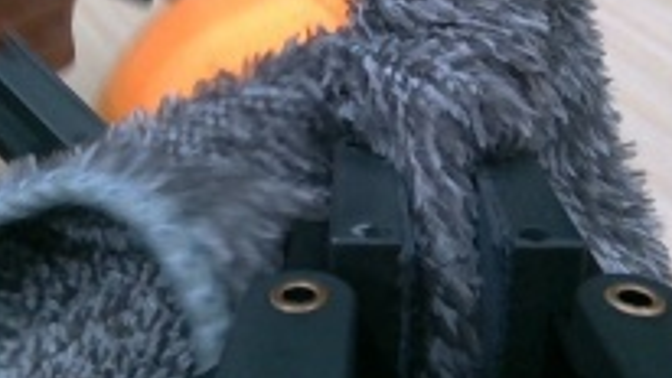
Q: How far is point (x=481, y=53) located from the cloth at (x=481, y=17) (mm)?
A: 6 millimeters
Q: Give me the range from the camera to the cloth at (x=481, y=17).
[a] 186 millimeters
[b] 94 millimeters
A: [b] 94 millimeters
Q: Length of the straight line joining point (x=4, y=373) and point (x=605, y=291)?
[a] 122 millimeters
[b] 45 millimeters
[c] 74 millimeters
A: [c] 74 millimeters
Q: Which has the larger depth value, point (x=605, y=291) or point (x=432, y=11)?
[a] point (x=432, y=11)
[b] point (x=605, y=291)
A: [a] point (x=432, y=11)
